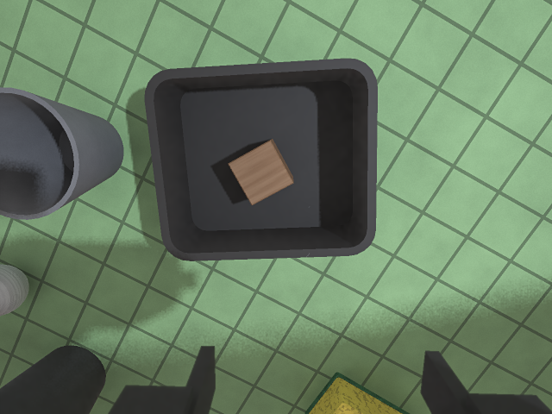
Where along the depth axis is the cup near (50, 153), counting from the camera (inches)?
10.9 inches.
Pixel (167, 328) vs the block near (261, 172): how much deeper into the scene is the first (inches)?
2.9 inches.
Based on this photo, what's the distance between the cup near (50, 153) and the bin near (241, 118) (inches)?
6.0 inches.
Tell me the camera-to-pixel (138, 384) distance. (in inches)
13.2 inches.
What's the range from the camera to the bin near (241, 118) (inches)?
10.8 inches.
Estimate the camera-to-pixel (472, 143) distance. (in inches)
10.8 inches.
